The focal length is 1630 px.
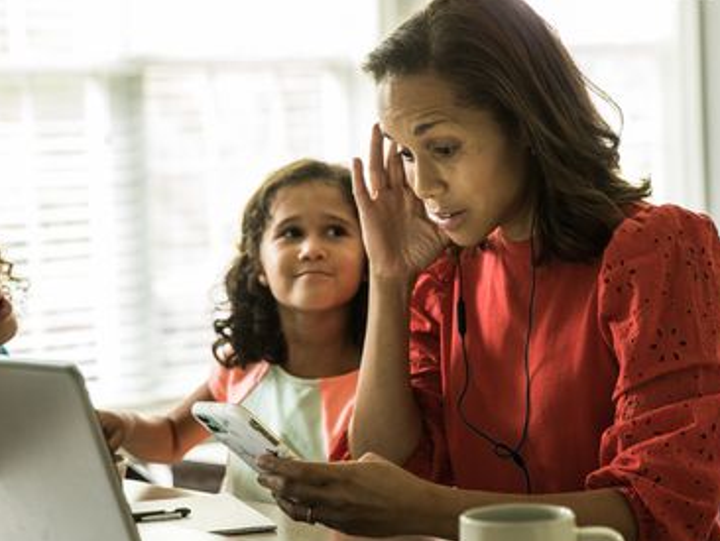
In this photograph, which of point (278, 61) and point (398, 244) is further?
point (278, 61)

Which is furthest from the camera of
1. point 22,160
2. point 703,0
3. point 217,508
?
point 703,0

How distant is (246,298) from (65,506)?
54.6 inches

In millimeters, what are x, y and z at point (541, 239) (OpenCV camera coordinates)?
(214, -37, 1929)

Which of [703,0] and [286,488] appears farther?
[703,0]

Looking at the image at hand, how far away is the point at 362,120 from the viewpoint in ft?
14.6

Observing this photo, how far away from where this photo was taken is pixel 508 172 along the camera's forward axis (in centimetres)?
192

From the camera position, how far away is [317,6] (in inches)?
172

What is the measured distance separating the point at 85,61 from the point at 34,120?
0.20 meters

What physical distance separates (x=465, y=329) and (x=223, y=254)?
7.27ft

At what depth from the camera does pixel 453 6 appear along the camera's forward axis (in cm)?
192

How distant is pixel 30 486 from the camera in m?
1.53

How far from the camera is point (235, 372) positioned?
2.92m

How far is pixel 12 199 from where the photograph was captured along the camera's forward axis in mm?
3893

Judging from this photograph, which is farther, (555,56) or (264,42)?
(264,42)

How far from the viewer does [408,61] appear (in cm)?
192

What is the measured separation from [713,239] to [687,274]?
72 mm

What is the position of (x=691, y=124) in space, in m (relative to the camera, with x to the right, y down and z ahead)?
(0.97, -0.43, 4.79)

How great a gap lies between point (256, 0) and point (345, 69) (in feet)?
1.10

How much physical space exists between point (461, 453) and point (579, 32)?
2.85 metres

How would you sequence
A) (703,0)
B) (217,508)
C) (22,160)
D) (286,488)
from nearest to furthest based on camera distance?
1. (286,488)
2. (217,508)
3. (22,160)
4. (703,0)

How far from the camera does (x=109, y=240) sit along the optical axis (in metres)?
4.05

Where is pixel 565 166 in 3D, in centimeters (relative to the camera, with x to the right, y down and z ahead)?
(24, -12, 188)
